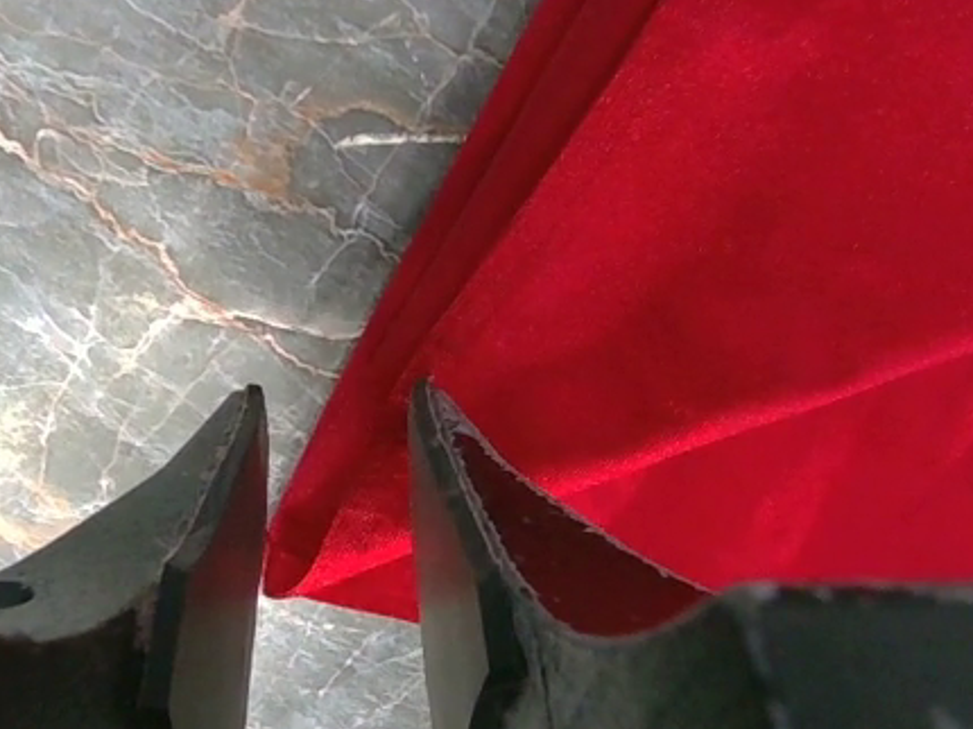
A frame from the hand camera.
Q1. What side-to-side motion aligns the claw with the cloth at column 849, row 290? Tell me briefly.
A1. Estimate: 81 millimeters to the right.

Q2. Along the approach direction, how far must the gripper still advance to reach the cloth? Tell me briefly.
A2. Roughly 17 millimeters ahead of the tips.

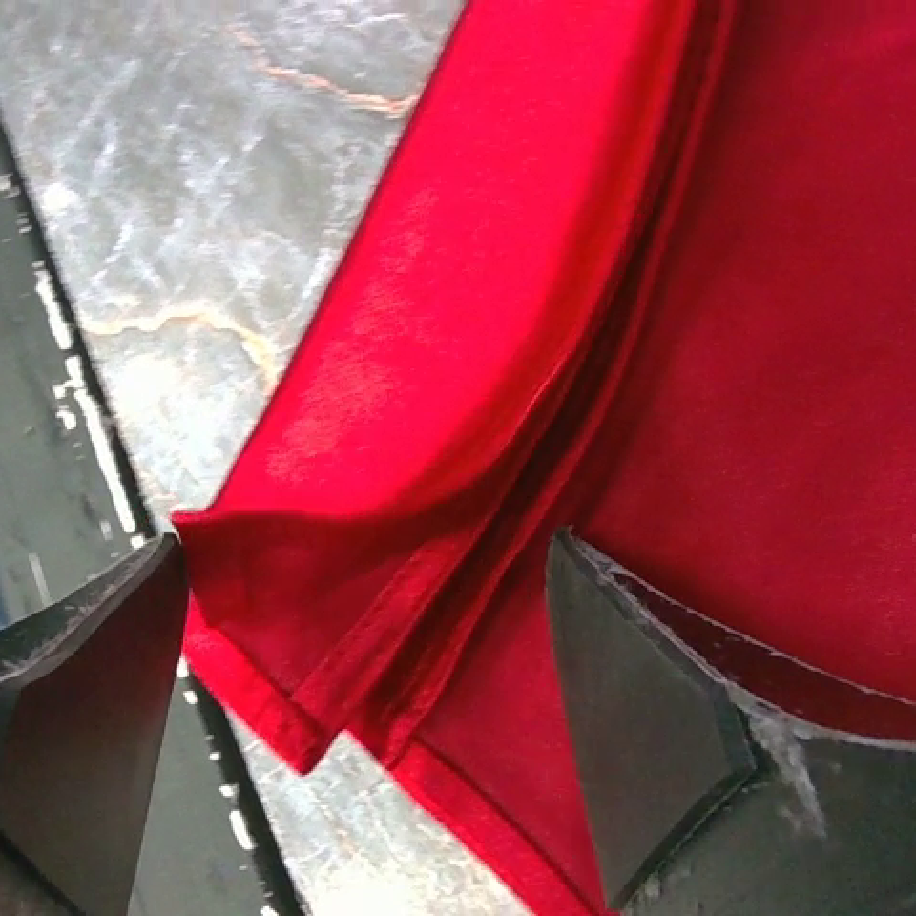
Q3. What side-to-side motion aligns the claw with the cloth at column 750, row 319? Tell me briefly.
A3. Estimate: 65 millimeters to the right.

Q4. Along the approach direction, how far must the gripper still advance to reach the cloth? Tell me briefly.
A4. Roughly 24 millimeters ahead of the tips.

